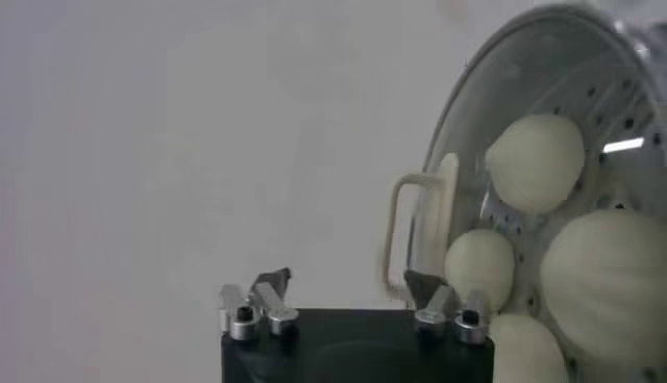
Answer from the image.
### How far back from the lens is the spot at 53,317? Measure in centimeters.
53.2 cm.

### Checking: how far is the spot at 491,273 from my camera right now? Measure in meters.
0.295 m.

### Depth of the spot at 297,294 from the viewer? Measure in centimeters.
54.7 cm.

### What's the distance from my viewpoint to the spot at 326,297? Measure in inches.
21.5 in.

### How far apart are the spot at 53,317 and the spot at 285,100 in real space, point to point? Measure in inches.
19.8 in.

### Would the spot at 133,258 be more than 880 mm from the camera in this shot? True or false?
False.

